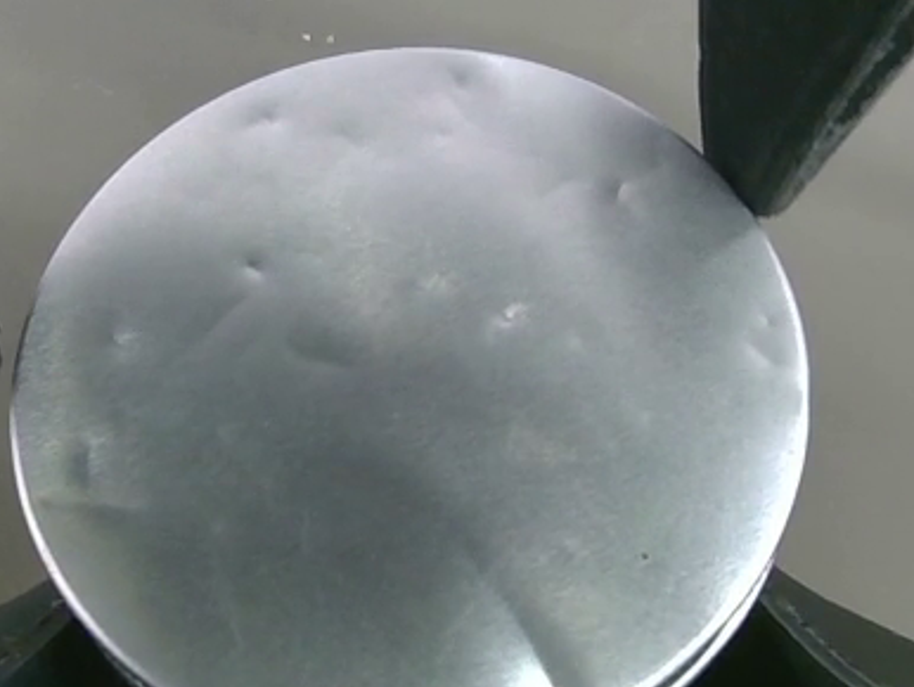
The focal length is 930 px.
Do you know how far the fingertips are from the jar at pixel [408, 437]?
Roughly 0.064 metres
